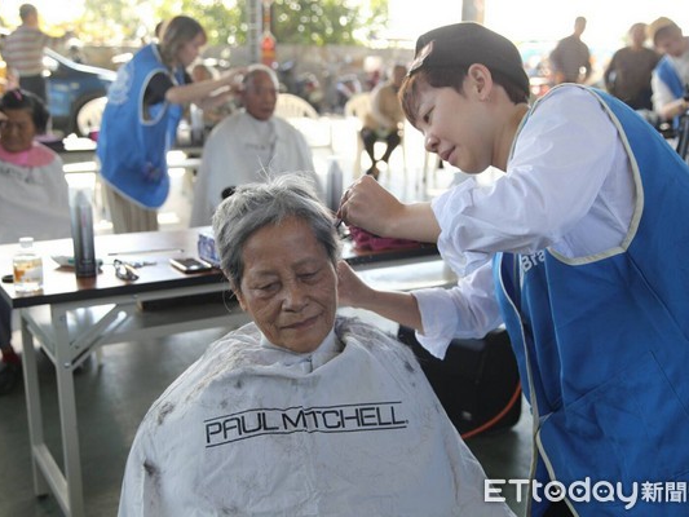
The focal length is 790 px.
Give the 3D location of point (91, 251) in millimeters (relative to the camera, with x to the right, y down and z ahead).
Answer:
(-765, -21, 2359)

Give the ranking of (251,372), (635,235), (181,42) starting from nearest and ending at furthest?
(635,235) → (251,372) → (181,42)

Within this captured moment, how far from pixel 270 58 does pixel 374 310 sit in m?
14.0

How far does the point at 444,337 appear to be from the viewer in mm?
1544

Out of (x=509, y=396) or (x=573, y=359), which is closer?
(x=573, y=359)

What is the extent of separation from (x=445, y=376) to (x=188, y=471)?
1.79 m

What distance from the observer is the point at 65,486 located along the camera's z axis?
7.87 feet

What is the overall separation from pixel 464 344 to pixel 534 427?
1647 mm

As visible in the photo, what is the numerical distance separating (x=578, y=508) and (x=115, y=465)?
1.97 m

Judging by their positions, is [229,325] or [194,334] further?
[194,334]

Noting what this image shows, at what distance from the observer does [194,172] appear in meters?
5.89

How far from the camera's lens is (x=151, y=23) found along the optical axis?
884 inches

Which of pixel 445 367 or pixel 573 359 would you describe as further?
pixel 445 367

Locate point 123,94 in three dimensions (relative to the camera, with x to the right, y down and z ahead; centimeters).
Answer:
(-110, -82, 390)

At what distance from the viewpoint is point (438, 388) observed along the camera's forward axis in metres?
3.02

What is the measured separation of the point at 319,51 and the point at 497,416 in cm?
1781

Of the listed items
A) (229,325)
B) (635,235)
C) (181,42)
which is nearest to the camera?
(635,235)

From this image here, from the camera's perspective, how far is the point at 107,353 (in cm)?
383

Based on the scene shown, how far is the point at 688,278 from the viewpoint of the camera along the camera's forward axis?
111cm

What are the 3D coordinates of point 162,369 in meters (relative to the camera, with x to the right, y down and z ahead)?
(-0.85, 0.51, 3.63)

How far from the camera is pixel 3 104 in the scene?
3.50 m

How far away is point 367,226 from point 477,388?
189 centimetres

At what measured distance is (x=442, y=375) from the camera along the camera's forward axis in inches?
118
